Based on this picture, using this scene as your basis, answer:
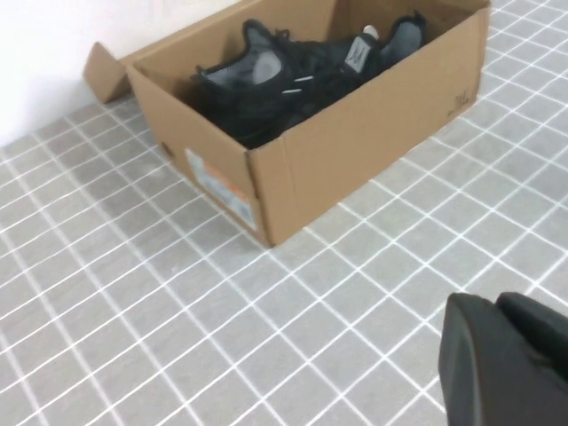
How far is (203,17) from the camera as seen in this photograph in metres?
0.780

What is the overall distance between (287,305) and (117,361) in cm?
15.3

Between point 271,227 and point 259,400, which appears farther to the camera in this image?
point 271,227

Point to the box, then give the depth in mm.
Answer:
(373,124), 512 mm

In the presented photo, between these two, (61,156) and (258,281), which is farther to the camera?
(61,156)

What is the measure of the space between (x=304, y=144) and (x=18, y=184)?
1.263ft

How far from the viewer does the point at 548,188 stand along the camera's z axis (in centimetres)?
53.4

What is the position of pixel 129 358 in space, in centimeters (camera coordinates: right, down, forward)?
(-13.0, 11.9, 46.2)

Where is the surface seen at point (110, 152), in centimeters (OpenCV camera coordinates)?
(-21.0, -8.4, 66.5)

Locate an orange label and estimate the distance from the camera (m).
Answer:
[223,187], 0.525 m

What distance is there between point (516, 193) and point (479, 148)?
75 millimetres

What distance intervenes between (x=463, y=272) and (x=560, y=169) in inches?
6.87

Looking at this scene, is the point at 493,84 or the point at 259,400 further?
the point at 493,84

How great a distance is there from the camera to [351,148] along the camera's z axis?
0.510m

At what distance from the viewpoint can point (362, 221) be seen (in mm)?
533

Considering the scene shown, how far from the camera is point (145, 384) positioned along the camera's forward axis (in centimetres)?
44.4

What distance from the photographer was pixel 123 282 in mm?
520

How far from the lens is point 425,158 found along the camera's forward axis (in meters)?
0.584

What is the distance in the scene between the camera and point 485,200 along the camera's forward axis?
53.3cm
